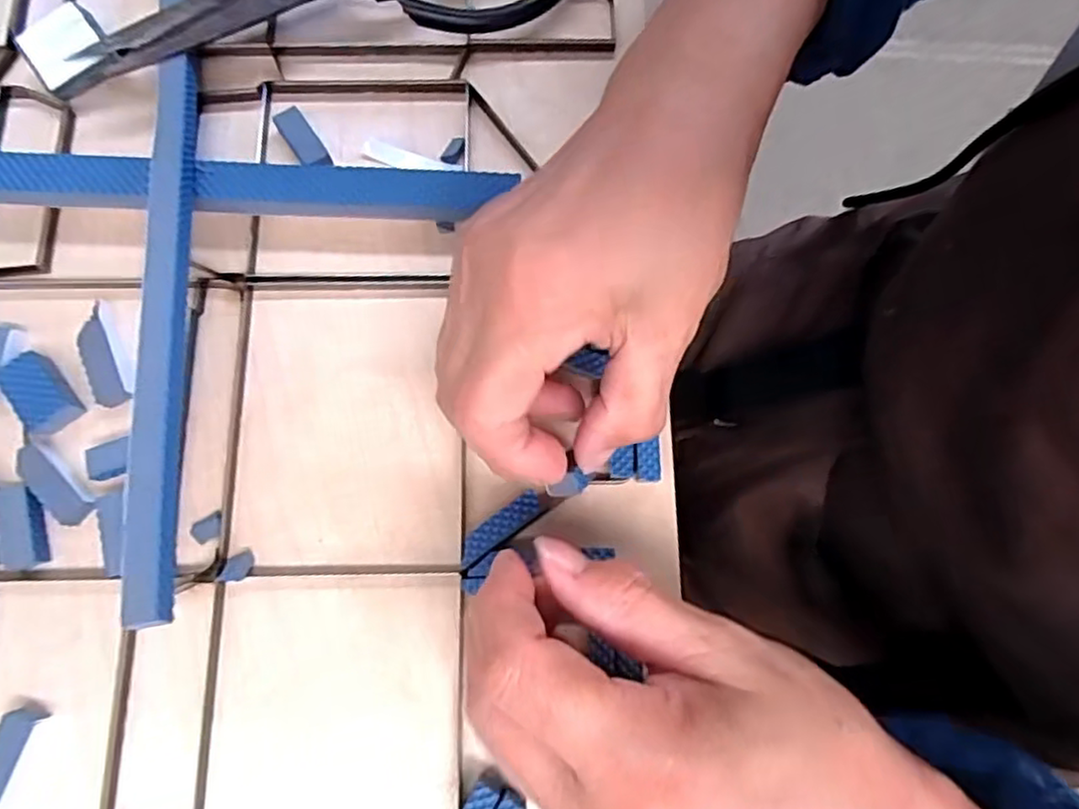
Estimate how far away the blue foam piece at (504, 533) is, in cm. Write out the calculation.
Edges: (462, 560), (540, 498)
Real span ≈ 3.6 cm
Apparent span = √((540 - 462)² + (560 - 498)²) = 100 px
Focal length ≈ 670 px
Depth = focal length · real span / apparent span = 670 · 3.6 / 100 = 24.1 cm
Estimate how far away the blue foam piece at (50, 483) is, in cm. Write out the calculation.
Edges: (22, 445), (82, 522)
Real span ≈ 3.6 cm
Apparent span = √((82 - 22)² + (522 - 445)²) = 98 px
Depth = focal length · real span / apparent span = 670 · 3.6 / 98 = 24.6 cm
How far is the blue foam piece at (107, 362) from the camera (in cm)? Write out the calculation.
Edges: (93, 307), (127, 402)
Real span ≈ 3.9 cm
Apparent span = √((127 - 93)² + (402 - 307)²) = 101 px
Depth = focal length · real span / apparent span = 670 · 3.9 / 101 = 25.9 cm
